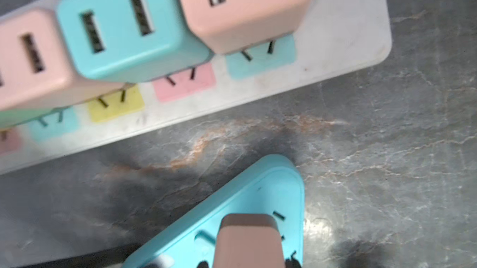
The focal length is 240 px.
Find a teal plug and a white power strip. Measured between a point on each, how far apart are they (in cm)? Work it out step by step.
Teal plug: pixel (128, 36), depth ≈ 7.8 cm
White power strip: pixel (342, 36), depth ≈ 11.1 cm
Offset across the image ≈ 8.5 cm
Depth offset = 11.1 - 7.8 = 3.3 cm
Distance = √(offset across the image² + depth offset²) = √(8.5² + 3.3²) = 9.1 cm
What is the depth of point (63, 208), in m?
0.184
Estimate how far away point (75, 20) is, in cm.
7.8
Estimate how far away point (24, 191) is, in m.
0.185
